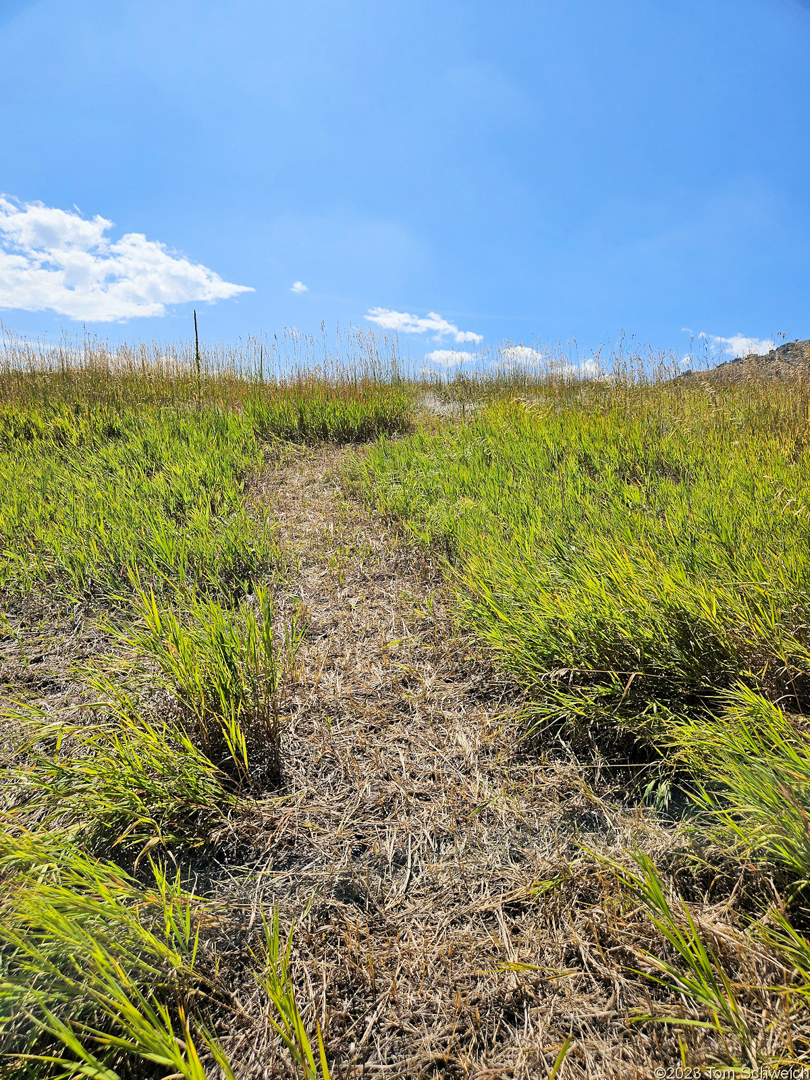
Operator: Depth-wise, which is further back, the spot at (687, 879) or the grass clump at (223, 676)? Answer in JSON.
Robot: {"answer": "grass clump at (223, 676)"}
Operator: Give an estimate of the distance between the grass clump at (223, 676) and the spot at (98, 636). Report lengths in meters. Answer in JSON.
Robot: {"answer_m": 0.87}
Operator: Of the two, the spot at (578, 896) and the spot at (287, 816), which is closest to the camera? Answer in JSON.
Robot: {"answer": "spot at (578, 896)"}
